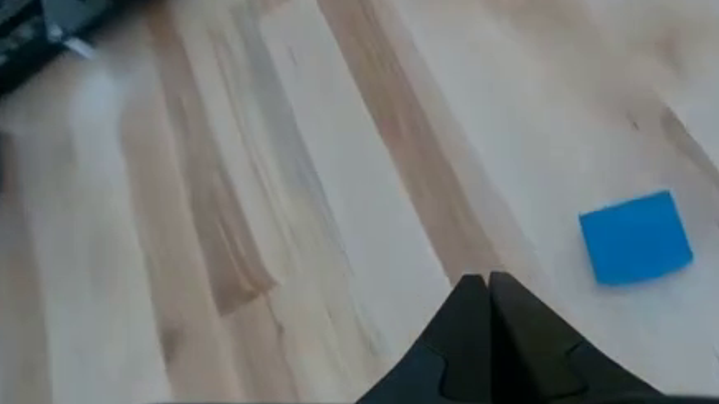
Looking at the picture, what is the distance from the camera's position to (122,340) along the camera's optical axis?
1.141 feet

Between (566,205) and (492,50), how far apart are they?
0.100 m

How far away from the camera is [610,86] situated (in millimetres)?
250

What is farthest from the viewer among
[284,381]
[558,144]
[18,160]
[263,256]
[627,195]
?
[18,160]

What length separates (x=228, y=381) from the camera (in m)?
0.302

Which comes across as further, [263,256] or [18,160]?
[18,160]

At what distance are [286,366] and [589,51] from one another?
228mm

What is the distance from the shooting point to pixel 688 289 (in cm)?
20.7

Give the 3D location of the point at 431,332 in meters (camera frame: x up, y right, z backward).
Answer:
(-0.019, 0.011, -0.077)

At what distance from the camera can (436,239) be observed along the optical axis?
269mm

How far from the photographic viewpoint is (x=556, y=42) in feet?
0.891

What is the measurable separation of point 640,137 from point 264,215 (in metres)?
0.211

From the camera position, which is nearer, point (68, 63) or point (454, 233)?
point (454, 233)

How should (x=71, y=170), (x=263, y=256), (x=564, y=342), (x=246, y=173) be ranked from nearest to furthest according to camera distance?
(x=564, y=342), (x=263, y=256), (x=246, y=173), (x=71, y=170)

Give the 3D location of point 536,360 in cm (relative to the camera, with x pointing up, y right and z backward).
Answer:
(-2.1, 2.3, -6.6)

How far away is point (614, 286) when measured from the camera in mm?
222

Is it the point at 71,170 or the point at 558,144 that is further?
the point at 71,170

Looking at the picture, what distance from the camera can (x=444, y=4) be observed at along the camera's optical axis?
0.314 metres

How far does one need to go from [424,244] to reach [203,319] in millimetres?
142

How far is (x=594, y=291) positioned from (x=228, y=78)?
0.904ft

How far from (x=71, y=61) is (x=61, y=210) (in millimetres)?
136

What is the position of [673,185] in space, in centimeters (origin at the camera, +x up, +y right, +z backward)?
(0.7, 14.1, -22.2)

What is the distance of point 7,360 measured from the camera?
39.0 cm
